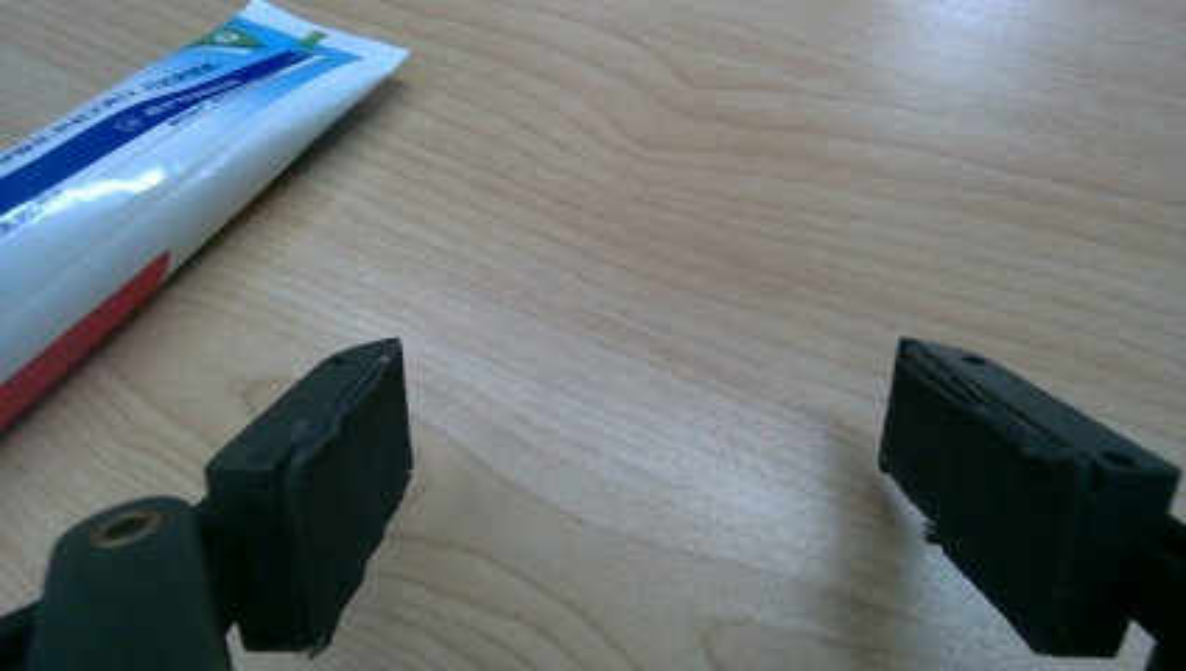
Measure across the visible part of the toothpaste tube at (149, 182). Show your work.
Real size ~ 3.9 cm
Edges: (81, 107), (202, 239)
Size in the image = sqrt((202 - 81)**2 + (239 - 107)**2) = 179 px
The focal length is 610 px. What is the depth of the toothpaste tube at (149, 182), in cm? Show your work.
Distance from the camera = focal length * real size / size in the image = 610 * 3.9 / 179 = 13.3 cm
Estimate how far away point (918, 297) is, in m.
0.124
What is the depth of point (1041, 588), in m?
0.064
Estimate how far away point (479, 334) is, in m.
0.128
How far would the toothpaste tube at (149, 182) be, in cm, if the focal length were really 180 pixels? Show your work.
Distance from the camera = focal length * real size / size in the image = 180 * 3.9 / 179 = 3.9 cm
